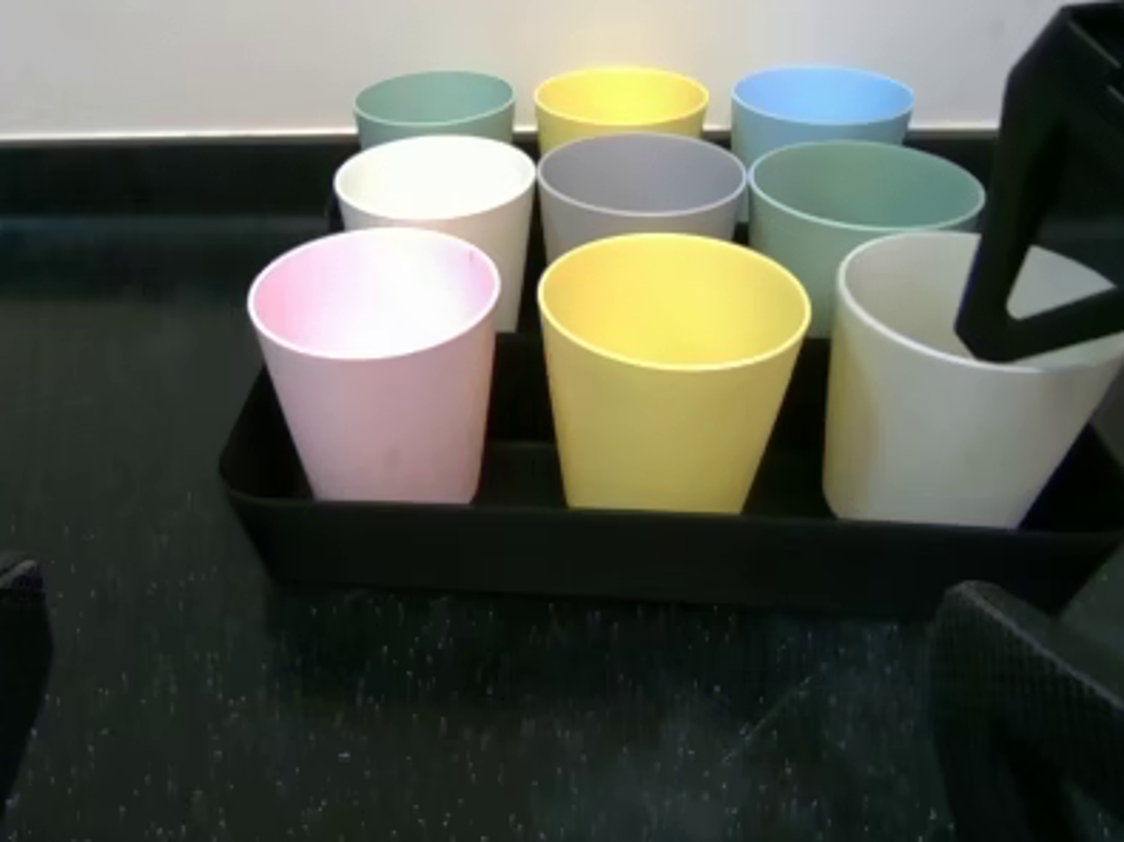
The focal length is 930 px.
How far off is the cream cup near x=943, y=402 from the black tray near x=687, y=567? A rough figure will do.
81 mm.

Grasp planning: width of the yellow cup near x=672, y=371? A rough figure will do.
64 mm.

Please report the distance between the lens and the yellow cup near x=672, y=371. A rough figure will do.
227 mm.

